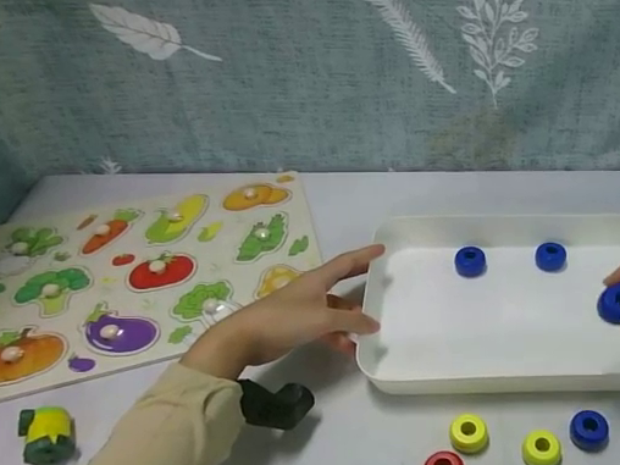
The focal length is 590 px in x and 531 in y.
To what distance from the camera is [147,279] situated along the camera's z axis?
1.964 ft

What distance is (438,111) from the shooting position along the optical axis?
0.609m

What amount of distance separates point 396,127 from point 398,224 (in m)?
0.126

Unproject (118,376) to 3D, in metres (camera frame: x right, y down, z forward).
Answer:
(-0.143, 0.125, 0.519)

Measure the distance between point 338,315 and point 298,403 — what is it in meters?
0.073

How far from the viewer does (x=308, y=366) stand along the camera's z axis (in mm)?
486

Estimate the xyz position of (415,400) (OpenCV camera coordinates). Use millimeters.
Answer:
(79, 145, 451)

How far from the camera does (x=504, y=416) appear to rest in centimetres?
41.9

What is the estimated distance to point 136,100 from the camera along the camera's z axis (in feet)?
2.206

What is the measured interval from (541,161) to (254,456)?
0.428 meters

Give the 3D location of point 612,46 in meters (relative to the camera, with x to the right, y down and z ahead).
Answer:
(0.284, -0.202, 0.524)

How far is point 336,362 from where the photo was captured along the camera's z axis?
48.3 centimetres

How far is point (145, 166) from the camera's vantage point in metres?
0.732

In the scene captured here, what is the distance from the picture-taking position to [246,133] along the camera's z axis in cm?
67.8

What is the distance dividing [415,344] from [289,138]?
0.298 m

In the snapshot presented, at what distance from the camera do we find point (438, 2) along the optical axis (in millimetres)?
538
